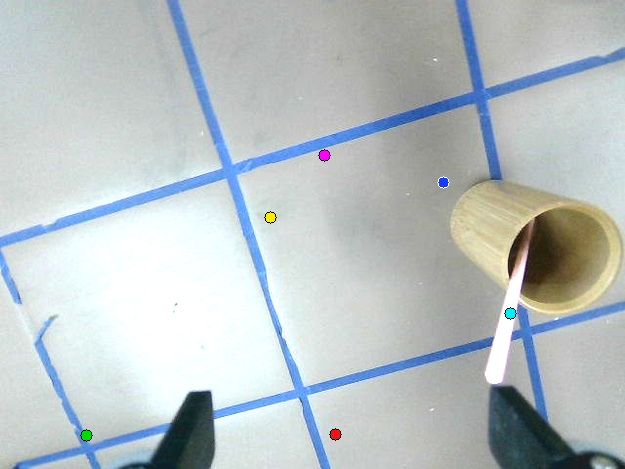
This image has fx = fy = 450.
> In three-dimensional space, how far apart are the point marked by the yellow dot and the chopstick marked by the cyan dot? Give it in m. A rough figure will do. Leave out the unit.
0.23
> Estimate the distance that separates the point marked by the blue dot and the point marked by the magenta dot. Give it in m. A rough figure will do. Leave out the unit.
0.12
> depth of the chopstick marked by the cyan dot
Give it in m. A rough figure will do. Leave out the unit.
0.28
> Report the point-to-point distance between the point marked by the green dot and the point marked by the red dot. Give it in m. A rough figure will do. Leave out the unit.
0.27
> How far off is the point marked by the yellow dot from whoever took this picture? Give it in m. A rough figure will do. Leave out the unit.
0.43
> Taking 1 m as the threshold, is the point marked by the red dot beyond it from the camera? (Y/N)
N
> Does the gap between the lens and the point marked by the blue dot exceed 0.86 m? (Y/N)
N
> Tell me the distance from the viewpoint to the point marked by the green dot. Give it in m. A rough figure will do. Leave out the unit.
0.49
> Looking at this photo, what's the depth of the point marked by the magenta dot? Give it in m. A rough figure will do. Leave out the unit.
0.42
